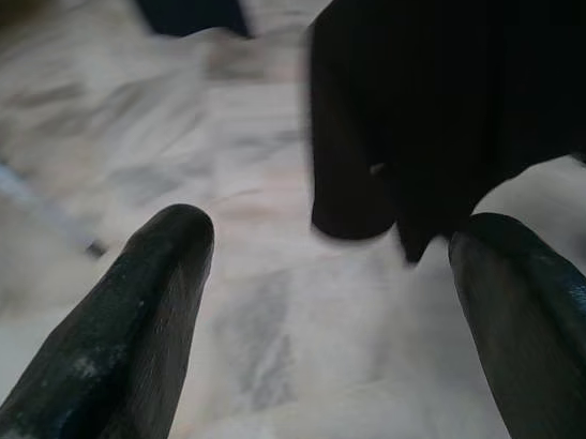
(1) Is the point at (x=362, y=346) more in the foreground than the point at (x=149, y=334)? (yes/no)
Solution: No
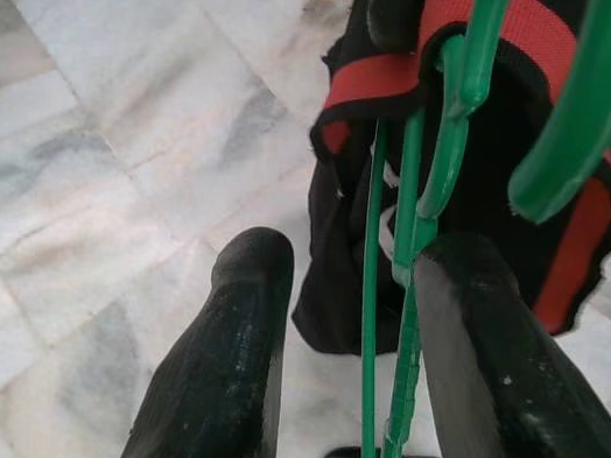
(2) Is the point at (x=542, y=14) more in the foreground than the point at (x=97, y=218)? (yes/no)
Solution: Yes
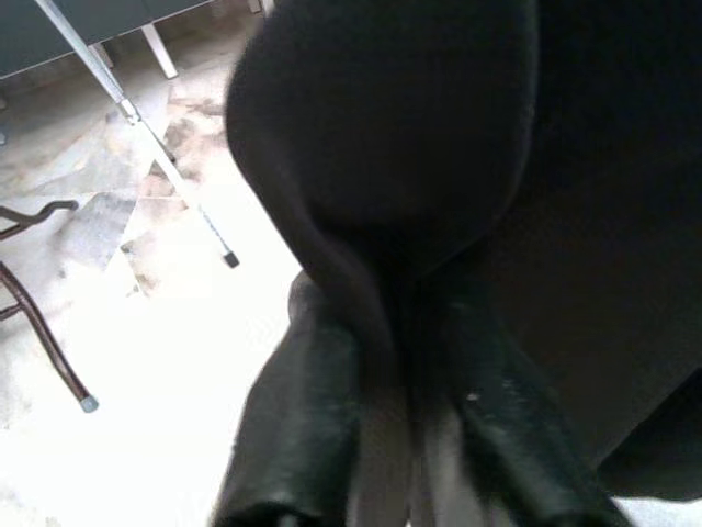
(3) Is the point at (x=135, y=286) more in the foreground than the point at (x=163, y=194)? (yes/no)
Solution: Yes
